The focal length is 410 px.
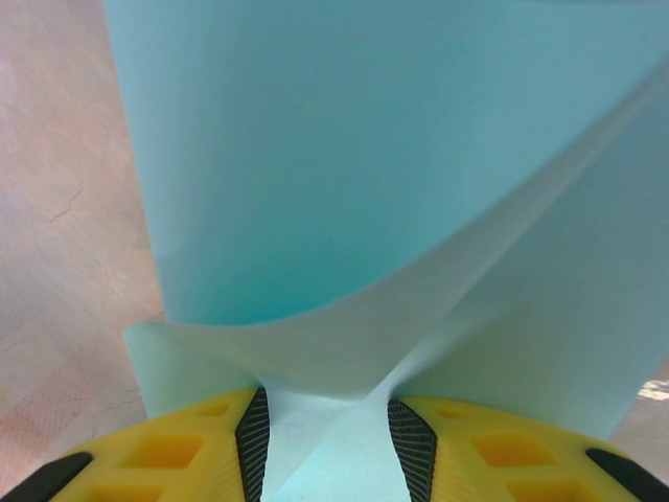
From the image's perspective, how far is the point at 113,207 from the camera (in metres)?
0.084

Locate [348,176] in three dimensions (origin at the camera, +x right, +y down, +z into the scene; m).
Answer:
(0.003, -0.012, 0.063)

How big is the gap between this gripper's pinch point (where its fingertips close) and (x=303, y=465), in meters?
0.031

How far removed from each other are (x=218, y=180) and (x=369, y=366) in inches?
1.81

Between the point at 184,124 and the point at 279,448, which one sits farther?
the point at 279,448

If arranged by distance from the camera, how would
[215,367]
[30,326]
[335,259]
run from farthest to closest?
[30,326], [215,367], [335,259]

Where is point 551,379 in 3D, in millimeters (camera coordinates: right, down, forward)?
(38, 22, 70)

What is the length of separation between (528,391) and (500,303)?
20 mm

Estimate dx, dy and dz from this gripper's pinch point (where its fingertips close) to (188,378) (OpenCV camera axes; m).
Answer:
(-0.035, -0.005, 0.006)

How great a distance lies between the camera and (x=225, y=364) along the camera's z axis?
95mm

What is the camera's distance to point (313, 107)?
0.198ft

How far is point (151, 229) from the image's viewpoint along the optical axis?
8.4 centimetres

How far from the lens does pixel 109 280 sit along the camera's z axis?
9.8cm

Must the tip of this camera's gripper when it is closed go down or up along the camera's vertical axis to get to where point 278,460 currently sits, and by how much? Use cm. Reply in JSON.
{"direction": "down", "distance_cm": 2.2}

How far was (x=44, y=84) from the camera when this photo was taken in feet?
0.241

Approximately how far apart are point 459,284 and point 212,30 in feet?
0.178

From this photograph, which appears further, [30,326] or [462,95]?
[30,326]

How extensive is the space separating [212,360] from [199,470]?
39mm

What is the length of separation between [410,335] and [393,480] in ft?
0.166

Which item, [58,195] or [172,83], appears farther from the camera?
[58,195]

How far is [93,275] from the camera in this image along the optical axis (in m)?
0.098

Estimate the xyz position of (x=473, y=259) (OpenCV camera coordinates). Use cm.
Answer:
(2.2, 0.1, 6.4)

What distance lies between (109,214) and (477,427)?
0.271ft

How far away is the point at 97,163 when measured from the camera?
0.261ft

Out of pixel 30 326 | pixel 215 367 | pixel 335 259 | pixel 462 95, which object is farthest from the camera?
pixel 30 326

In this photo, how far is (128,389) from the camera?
0.122 metres

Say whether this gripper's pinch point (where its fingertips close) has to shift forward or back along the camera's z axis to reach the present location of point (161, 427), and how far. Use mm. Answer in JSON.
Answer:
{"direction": "back", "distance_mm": 22}
